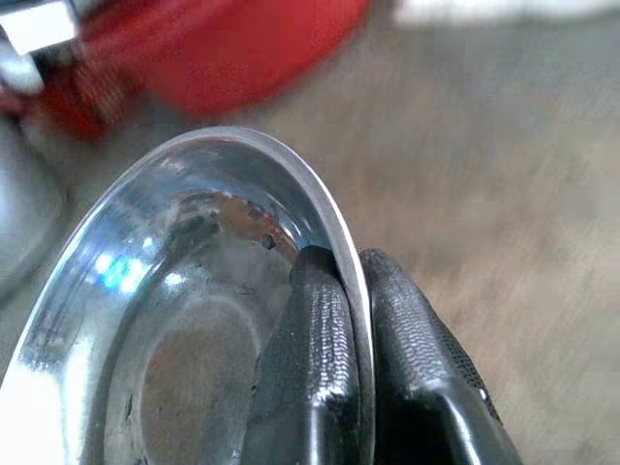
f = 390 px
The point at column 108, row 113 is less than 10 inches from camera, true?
No.
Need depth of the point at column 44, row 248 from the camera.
346 millimetres.
